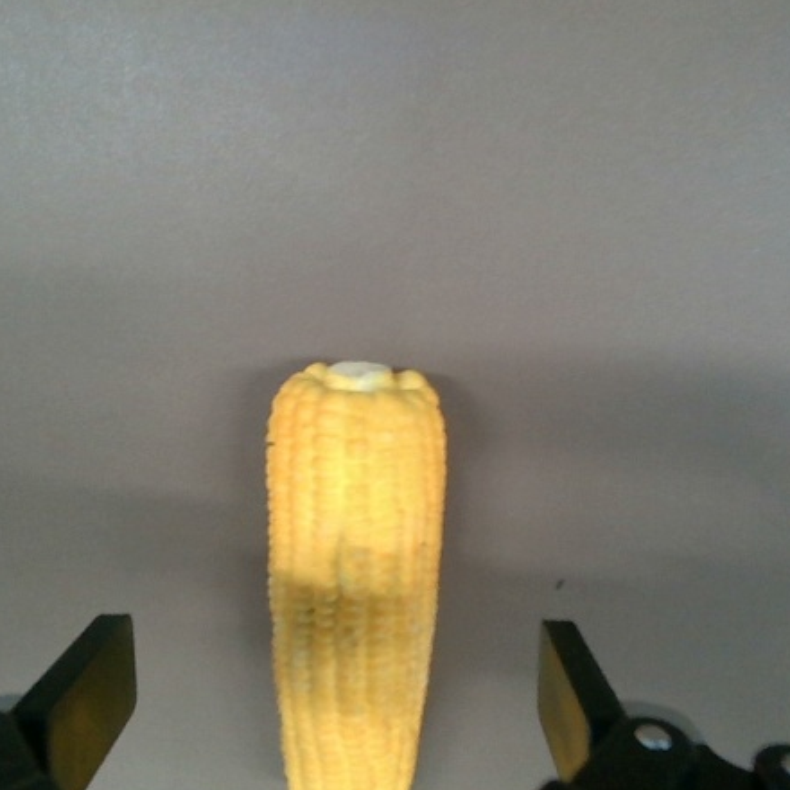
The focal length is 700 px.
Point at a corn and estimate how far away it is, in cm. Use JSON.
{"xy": [354, 474], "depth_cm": 18.0}
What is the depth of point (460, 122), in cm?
20.4
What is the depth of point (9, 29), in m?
0.203
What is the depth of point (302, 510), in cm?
18.4
